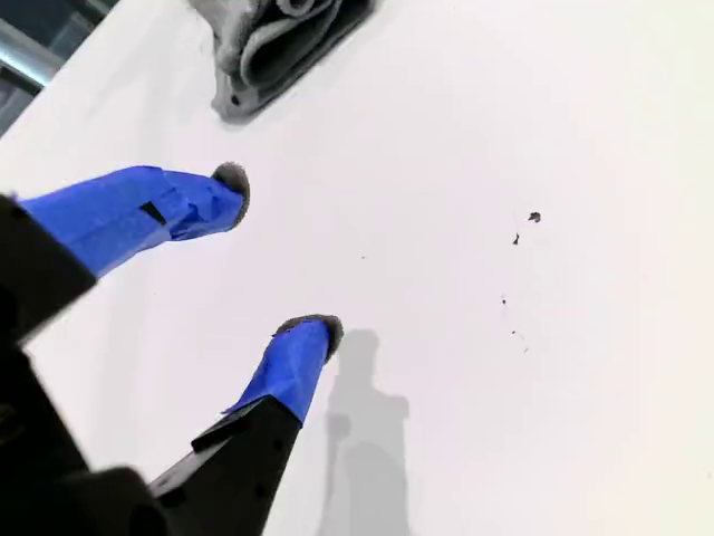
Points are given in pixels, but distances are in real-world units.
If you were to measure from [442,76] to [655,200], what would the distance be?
0.10 meters

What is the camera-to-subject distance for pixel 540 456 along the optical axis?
0.13 m

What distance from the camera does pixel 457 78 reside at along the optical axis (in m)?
0.19

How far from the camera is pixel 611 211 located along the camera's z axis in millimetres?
141

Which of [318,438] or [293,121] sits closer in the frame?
[318,438]

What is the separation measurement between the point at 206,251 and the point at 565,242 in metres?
0.17

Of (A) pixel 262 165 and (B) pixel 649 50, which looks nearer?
(B) pixel 649 50

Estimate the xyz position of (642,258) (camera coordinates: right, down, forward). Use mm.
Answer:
(74, -2, 133)

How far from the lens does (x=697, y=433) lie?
11.4cm

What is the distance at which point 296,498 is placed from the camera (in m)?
0.17

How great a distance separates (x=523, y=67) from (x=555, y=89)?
1.7cm

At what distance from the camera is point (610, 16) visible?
0.533 ft

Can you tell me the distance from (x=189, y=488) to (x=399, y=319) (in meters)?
0.10

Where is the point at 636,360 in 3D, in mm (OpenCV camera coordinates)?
(68, 23, 126)

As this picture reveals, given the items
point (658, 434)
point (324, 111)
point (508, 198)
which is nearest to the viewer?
point (658, 434)

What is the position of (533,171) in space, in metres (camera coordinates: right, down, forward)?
(0.055, -0.030, 0.160)

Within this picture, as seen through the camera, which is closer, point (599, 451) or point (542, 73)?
point (599, 451)

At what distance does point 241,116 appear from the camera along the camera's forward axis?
0.27m

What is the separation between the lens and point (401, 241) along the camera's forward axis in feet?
0.60

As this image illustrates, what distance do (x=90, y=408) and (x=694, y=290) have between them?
0.26m

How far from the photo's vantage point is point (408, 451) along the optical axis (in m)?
0.15

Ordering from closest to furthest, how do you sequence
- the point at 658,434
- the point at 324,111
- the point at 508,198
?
the point at 658,434, the point at 508,198, the point at 324,111

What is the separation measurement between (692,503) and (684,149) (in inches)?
3.47
